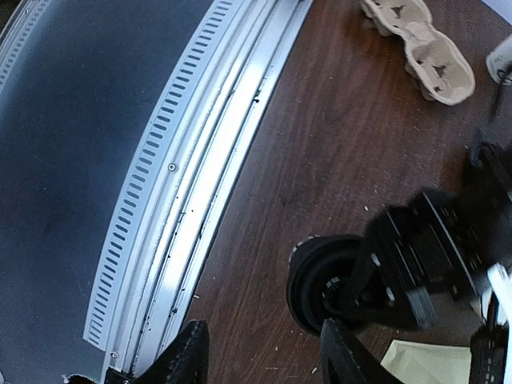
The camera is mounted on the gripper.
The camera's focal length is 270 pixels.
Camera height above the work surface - 307 millimetres
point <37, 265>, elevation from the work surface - 0 millimetres
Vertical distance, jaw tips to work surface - 213 millimetres
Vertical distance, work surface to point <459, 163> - 0 millimetres
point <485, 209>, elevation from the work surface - 203 millimetres
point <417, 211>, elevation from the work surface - 182 millimetres
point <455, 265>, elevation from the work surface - 207 millimetres
